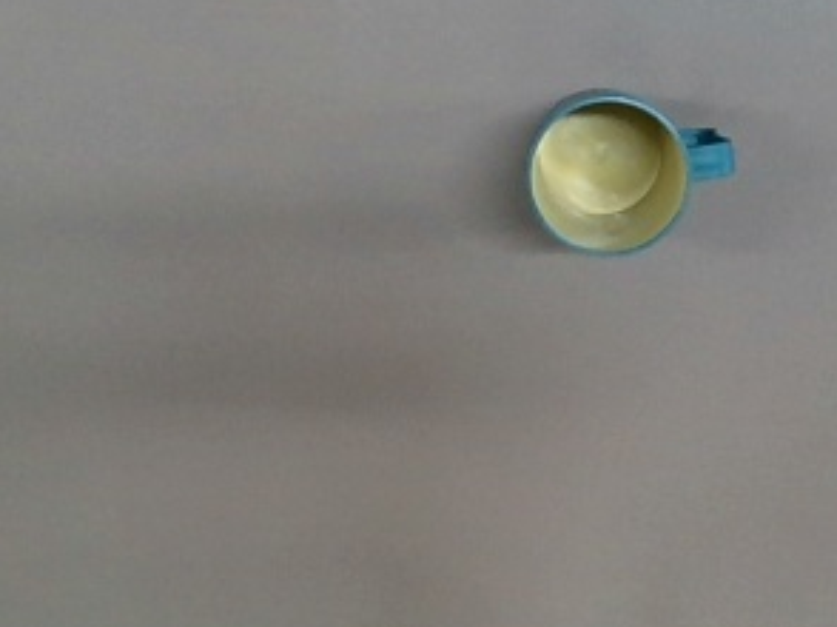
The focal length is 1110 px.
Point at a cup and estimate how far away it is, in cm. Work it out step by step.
Location: (616, 166)
Opposite edges: (537, 142), (683, 207)
Size in the image = sqrt((683 - 537)**2 + (207 - 142)**2) = 160 px
Physical size ~ 9.4 cm
Distance from the camera = focal length * physical size / size in the image = 1110 * 9.4 / 160 = 65.2 cm
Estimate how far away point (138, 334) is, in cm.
68.2
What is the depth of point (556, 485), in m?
0.691
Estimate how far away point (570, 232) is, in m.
0.635
